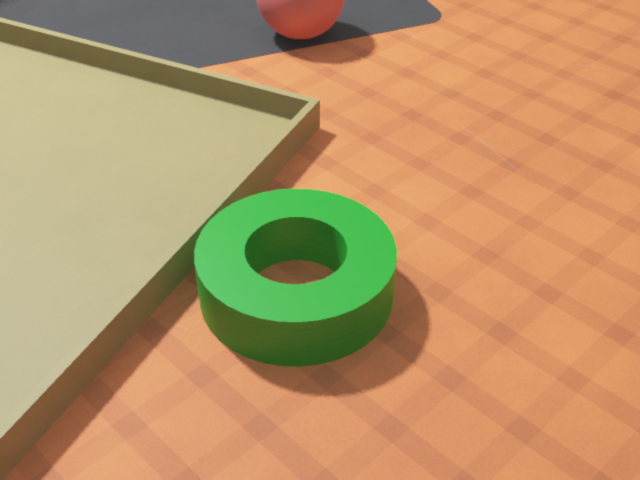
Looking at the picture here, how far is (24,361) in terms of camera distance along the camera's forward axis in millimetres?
242

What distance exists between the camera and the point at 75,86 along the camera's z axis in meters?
0.36

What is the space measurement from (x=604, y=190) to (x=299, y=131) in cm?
11.9

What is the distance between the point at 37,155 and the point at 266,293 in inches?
5.26

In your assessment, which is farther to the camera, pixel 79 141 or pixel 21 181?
pixel 79 141

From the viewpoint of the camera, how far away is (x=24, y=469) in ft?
0.71

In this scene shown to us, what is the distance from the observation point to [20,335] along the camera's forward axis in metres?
0.25

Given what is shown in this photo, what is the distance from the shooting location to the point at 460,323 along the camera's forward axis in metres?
0.26

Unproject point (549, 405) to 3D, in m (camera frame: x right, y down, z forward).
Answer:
(0.065, 0.047, 0.234)

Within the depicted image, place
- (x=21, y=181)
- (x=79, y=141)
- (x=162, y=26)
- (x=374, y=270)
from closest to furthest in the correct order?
(x=374, y=270), (x=21, y=181), (x=79, y=141), (x=162, y=26)

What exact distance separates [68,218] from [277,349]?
101mm

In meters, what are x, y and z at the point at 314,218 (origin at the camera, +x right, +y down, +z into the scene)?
(-0.002, -0.007, 0.268)

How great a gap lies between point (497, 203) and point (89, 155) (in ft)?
0.52

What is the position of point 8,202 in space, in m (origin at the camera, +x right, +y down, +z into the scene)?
(-0.113, -0.014, 0.299)

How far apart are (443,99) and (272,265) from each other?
0.13m

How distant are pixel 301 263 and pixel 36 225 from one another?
94mm

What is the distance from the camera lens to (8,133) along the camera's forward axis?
1.095 feet

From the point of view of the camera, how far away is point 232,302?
23.8 centimetres

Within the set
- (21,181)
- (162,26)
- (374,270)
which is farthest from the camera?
(162,26)

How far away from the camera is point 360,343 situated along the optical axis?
249 mm

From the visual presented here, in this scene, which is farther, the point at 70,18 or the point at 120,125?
the point at 70,18

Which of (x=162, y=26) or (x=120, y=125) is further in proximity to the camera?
(x=162, y=26)

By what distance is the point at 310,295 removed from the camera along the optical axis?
0.790 ft
